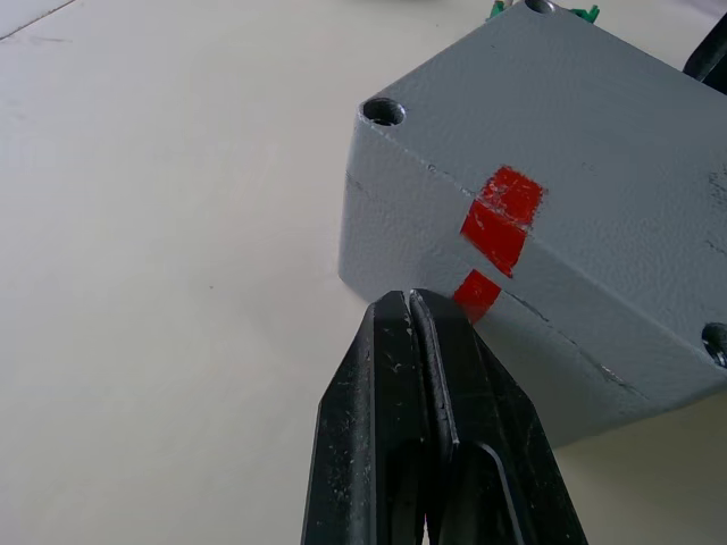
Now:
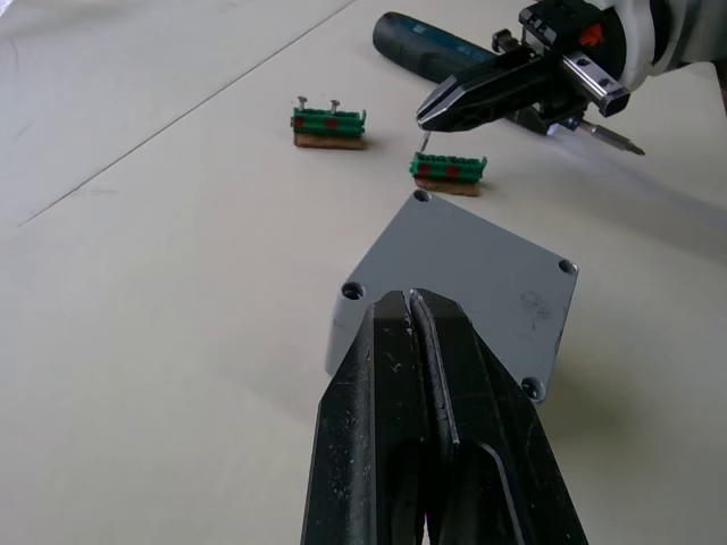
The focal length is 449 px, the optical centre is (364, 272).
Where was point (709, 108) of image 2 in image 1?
out of view
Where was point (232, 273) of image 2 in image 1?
[227, 154]
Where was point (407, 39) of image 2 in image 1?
out of view
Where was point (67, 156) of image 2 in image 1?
out of view
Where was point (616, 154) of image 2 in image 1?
out of view
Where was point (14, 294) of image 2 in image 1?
out of view
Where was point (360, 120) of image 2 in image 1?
out of view
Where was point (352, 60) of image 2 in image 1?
out of view
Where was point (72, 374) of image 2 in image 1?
out of view
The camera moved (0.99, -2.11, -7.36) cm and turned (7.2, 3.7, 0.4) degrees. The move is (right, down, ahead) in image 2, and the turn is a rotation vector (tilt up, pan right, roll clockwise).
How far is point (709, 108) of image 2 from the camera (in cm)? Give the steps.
Same point in image 1: out of view, so can't triangulate
Estimated depth ~ 43.4 cm
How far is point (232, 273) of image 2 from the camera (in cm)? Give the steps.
Same point in image 1: (227, 154)
Lens distortion: small
Without the rotation = (227, 154) rotated by (-7.2, -3.7, -0.4) degrees = (198, 212)
Shift in y = 212 - 273 = -61 px
Pixels from centre = 212 - 272 = -60 px
Depth = (focal length * move down - pixels from centre * move ahead) / shift = (449 * (-2.11) - (-60) * (-7.36)) / (-61) = (-947.39 - 441.6) / (-61) = -1388.99 / (-61) = 22.8 cm
